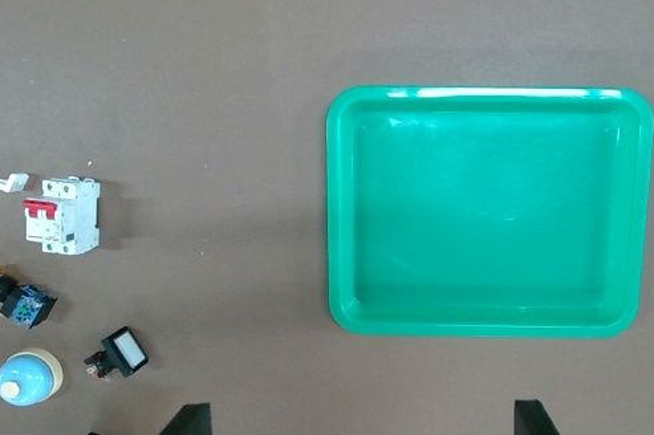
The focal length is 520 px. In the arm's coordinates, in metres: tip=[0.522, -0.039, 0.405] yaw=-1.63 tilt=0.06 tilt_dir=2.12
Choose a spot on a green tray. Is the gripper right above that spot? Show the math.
Green tray: pixel (490, 207)
Spot straight below the gripper: (402, 222)
Error right in the image ≈ 0.095 m
Error up in the image ≈ 0.016 m
Image right, in the arm's axes = (cos(yaw), sin(yaw)) = (cos(-1.63), sin(-1.63)) = (-0.059, -0.998)
Image up, in the arm's axes = (-sin(yaw), cos(yaw)) = (0.998, -0.059)
Move = error right × image right + error up × image up = 0.095 × (-0.059, -0.998) + 0.016 × (0.998, -0.059) = (0.010, -0.096) m
New position = tip + move = (0.522, -0.039) + (0.010, -0.096) = (0.532, -0.135) m
Length of the move = √(0.010² + (-0.096)²) = 0.097 m
Lined up (within 0.02 m)? 0.097 ≥ 0.02, so no
